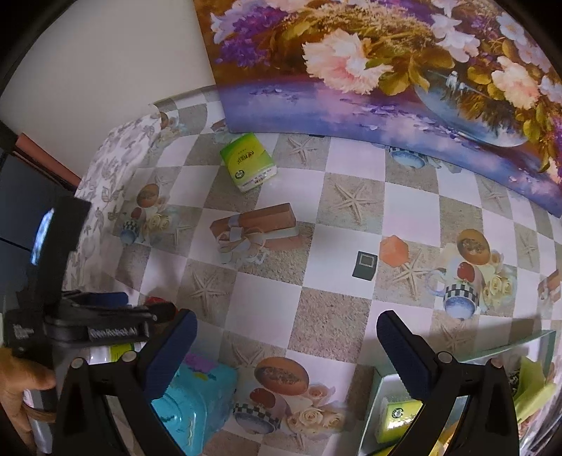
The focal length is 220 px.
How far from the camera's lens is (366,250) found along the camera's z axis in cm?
19.2

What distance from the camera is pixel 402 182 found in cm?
20.1

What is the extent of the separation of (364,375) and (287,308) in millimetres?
98

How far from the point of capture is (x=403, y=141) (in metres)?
0.201

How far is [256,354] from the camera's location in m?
0.188

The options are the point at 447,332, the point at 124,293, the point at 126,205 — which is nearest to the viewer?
the point at 447,332

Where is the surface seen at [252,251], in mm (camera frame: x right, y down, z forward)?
(-32, 4, 215)

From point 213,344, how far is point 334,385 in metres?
0.127

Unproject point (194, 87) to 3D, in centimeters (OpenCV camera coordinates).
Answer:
(-15.3, -27.1, 26.8)

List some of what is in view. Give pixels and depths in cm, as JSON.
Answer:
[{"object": "teal toy", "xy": [197, 403], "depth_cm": 10.7}]

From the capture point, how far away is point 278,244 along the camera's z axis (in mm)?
211

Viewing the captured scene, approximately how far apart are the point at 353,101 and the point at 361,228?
0.138 meters

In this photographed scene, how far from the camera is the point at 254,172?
0.212 meters

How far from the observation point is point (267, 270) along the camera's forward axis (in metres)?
0.207

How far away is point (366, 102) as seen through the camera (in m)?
0.178

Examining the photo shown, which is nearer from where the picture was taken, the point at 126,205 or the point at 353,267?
the point at 353,267

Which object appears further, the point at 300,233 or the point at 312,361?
the point at 300,233

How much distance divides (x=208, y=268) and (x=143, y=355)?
0.160m
